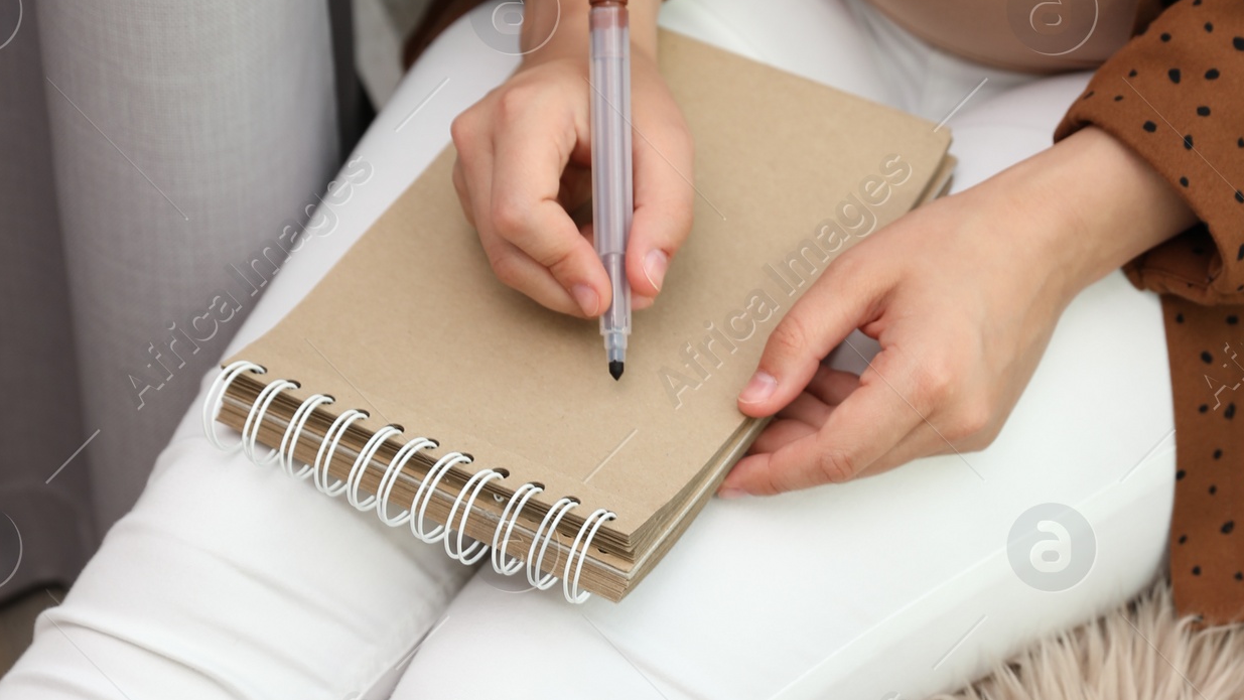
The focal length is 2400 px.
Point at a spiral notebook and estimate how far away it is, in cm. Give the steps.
Position in the image: (534, 374)
Endpoints: (317, 482), (948, 135)
Span in pixels = √((948 - 317)² + (482 - 135)²) = 720 px
Physical span ≈ 20.1 cm
Depth = focal length · physical span / span in pixels = 2400 · 20.1 / 720 = 67.0 cm
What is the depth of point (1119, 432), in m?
0.722
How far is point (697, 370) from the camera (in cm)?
67.3
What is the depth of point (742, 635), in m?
0.667
